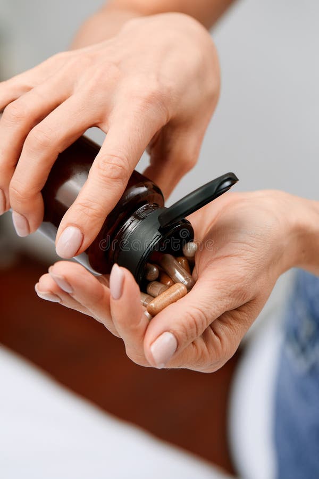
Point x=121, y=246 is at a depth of 39.2 centimetres.
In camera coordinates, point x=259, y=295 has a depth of 39.8 centimetres.
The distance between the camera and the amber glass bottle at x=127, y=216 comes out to 40.7 centimetres.
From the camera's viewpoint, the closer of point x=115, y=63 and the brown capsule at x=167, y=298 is the brown capsule at x=167, y=298.
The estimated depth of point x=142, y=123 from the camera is 40.9 centimetres.
